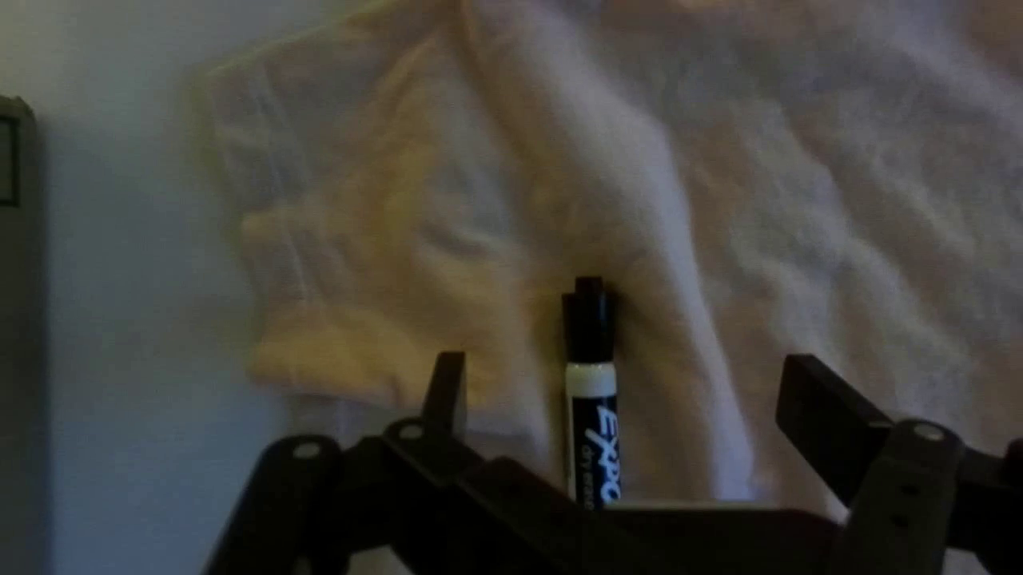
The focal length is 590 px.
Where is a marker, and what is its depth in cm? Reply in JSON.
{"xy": [591, 400], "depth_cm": 20.3}
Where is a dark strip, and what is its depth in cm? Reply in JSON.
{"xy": [23, 335], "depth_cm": 25.8}
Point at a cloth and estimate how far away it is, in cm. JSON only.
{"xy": [640, 200], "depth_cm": 19.5}
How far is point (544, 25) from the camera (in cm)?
19.9
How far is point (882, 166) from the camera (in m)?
0.181
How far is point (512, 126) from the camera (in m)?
0.205
